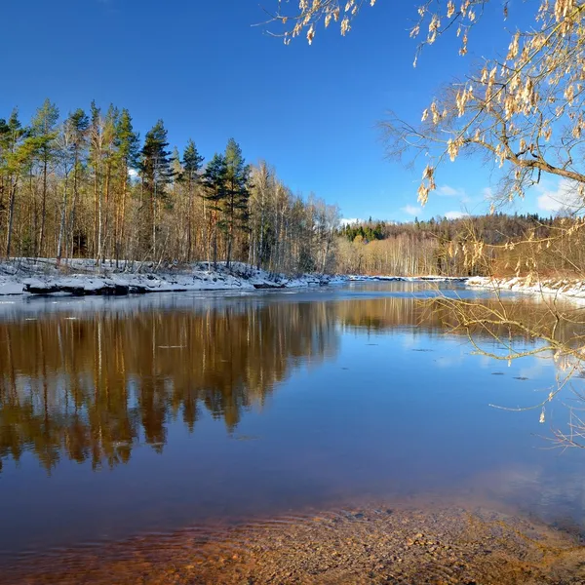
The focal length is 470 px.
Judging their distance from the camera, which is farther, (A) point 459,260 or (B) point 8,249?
(B) point 8,249

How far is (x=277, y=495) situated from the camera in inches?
202

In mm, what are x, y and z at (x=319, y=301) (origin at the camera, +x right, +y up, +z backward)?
(1953, -675, -34594)

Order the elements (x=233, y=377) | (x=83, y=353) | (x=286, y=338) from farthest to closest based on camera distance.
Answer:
1. (x=286, y=338)
2. (x=83, y=353)
3. (x=233, y=377)

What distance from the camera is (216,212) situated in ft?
198

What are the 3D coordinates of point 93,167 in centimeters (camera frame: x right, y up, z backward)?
(-1923, 1209, -4581)

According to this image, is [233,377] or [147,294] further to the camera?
[147,294]

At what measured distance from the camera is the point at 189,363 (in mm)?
12148

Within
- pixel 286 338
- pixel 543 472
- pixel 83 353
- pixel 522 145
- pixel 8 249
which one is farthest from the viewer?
pixel 8 249

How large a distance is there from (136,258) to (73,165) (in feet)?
39.8

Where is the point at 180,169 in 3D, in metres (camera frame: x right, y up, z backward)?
(-15.94, 17.61, -67.81)

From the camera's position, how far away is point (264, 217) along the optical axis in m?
67.2

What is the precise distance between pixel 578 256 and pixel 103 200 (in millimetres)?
51169

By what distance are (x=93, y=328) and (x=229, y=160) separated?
144ft

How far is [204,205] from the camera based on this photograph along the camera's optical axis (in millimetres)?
59531

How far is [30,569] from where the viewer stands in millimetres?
3785

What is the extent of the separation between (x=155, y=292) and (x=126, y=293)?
169 inches

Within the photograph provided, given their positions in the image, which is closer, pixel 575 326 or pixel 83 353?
pixel 83 353

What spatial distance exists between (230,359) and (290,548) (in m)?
8.79

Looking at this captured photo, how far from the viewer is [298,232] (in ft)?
249

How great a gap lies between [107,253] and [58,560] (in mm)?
55687

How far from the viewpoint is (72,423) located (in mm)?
7371

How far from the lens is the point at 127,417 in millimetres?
7738
